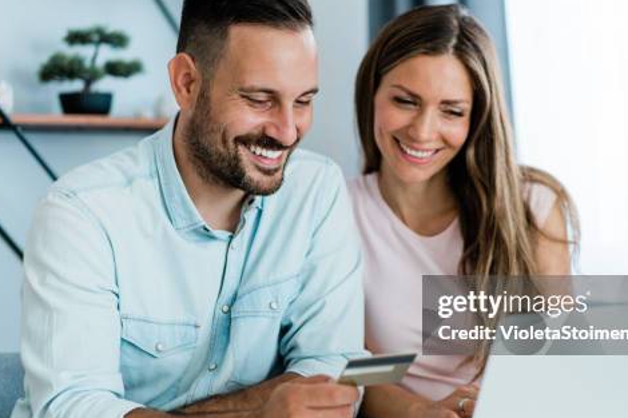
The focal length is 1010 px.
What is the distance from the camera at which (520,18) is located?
2.53m

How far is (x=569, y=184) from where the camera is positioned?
244cm

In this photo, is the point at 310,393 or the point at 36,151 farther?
the point at 36,151

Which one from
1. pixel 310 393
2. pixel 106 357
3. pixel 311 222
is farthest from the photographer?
pixel 311 222

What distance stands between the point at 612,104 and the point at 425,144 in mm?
792

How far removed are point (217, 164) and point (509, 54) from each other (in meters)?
1.30

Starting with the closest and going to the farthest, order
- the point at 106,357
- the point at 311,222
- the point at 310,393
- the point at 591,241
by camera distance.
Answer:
1. the point at 310,393
2. the point at 106,357
3. the point at 311,222
4. the point at 591,241

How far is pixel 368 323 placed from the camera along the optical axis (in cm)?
178

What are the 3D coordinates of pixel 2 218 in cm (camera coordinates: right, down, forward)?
(-87, 3, 285)

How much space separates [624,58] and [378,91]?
0.78 m

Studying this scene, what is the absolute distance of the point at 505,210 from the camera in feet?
5.87

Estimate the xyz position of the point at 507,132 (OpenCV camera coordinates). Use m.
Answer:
(0.35, -0.14, 1.83)

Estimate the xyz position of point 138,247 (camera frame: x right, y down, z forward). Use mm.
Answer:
(-241, 53, 1398)

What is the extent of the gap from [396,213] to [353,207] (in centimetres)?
8

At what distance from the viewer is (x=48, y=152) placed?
2.96m

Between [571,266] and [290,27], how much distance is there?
845 mm

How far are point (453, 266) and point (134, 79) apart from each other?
5.33 feet

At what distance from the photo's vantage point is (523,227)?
1809mm

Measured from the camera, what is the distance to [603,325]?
105 centimetres

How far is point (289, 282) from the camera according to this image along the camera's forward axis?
4.99ft

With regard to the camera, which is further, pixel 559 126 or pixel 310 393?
pixel 559 126

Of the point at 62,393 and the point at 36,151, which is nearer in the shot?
the point at 62,393

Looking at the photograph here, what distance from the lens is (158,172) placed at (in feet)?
4.81
